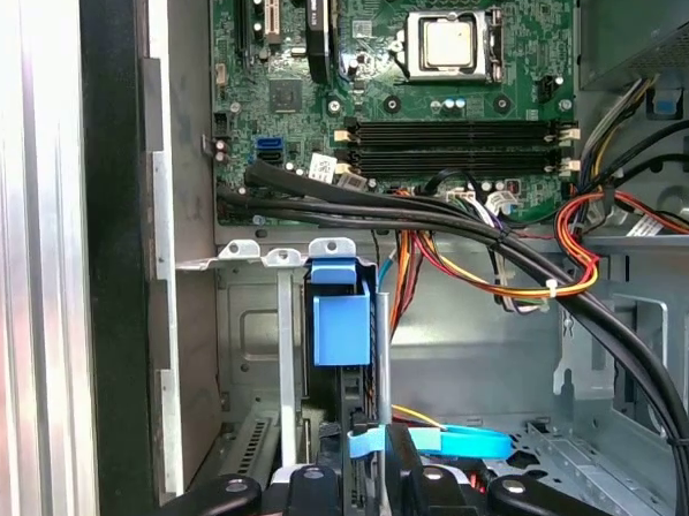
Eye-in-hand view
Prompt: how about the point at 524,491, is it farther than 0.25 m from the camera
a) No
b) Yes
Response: a

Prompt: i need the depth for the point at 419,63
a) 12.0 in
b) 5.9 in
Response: a

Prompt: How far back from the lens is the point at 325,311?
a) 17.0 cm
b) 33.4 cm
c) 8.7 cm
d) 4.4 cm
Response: a

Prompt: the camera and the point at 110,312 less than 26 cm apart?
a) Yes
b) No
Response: a

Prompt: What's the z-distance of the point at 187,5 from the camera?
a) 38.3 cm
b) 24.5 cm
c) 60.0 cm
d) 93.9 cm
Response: b

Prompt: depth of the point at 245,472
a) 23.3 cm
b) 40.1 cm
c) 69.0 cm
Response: a

